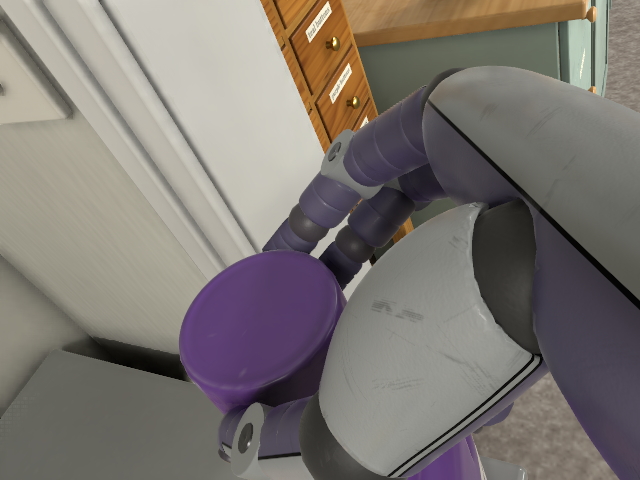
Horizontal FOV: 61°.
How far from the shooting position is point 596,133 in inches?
3.11

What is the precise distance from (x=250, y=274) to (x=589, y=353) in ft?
0.46

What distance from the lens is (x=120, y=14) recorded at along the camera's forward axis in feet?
0.94

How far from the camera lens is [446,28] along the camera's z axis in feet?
3.08

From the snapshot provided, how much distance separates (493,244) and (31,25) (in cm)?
29.8

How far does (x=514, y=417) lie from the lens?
128.7 cm

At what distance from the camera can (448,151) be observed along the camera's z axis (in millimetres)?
108

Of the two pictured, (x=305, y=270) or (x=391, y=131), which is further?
(x=305, y=270)

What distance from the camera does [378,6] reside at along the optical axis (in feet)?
3.48

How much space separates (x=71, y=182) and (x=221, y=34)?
184 mm

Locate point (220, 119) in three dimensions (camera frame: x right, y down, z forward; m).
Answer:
(-0.066, -0.080, 0.361)

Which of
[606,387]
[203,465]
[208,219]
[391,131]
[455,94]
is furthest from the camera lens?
[203,465]

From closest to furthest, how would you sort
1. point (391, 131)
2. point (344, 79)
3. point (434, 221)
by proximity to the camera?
point (434, 221), point (391, 131), point (344, 79)

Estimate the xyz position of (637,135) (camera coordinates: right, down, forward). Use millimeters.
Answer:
(44, -14, 75)

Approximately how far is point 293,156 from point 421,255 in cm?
36.4

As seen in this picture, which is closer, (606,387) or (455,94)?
(606,387)

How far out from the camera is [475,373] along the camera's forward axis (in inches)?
3.25

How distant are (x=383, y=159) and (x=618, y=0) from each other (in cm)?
271.5

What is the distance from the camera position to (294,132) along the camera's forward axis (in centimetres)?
44.1

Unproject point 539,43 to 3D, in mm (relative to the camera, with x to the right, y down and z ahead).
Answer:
(370, -331, 918)

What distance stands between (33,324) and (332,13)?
61.7cm

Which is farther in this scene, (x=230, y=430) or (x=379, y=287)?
(x=230, y=430)

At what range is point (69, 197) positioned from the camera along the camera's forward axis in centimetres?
46.3
